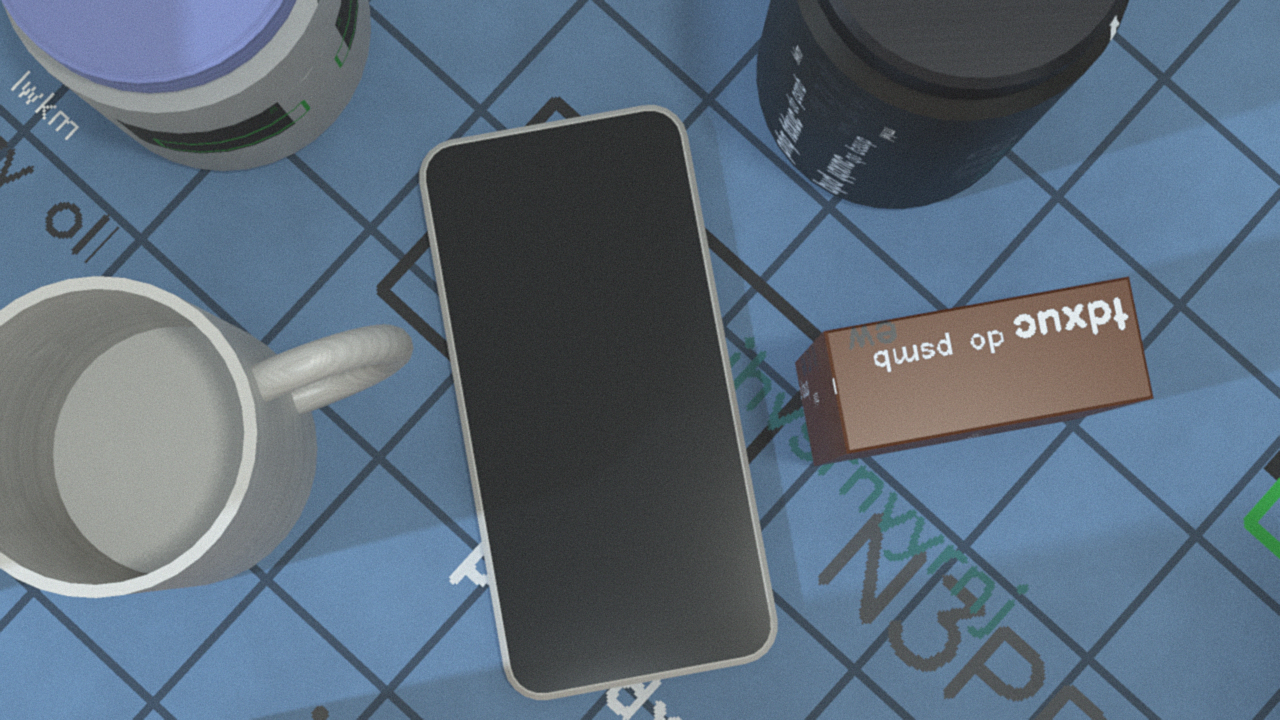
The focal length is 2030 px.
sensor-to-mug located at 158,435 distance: 568 millimeters
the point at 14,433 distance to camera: 531 millimeters
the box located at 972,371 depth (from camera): 482 millimeters
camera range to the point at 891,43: 430 millimeters
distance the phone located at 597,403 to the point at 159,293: 133 millimeters
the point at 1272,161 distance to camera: 579 millimeters
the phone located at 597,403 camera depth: 564 millimeters
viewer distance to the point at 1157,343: 574 millimeters
